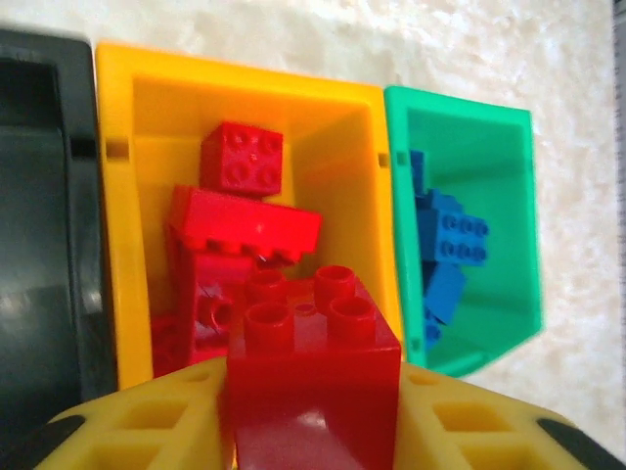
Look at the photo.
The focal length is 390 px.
[request] How much distance separates the camera from the yellow bin located at 112,246 (centimetres)? Answer in a sentence.
[reply] The depth of the yellow bin located at 112,246 is 12.1 cm.
[request] Where is the yellow bin located at 112,246 vertically relative to where my hand is pointing, in the wrist camera image (centimetres)? Answer in a sentence.
[reply] In the tool frame, the up-or-down offset from the tool line to the yellow bin located at 112,246 is 1.7 cm up.
[request] Test item: indicate whether the yellow bin located at 112,246 is located left or right of the gripper. Answer in a sentence.
[reply] Measured against the claw, the yellow bin located at 112,246 lies left.
